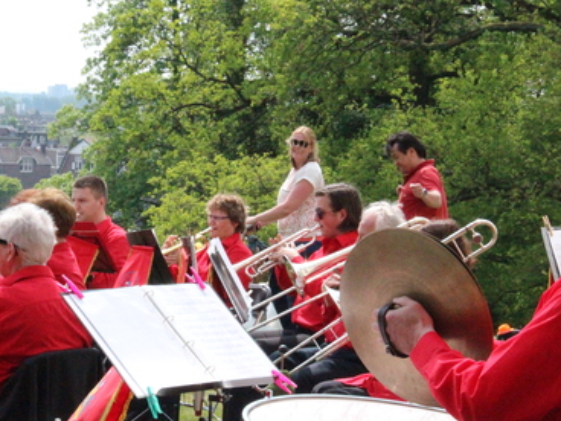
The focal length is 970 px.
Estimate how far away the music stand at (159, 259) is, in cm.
541.0
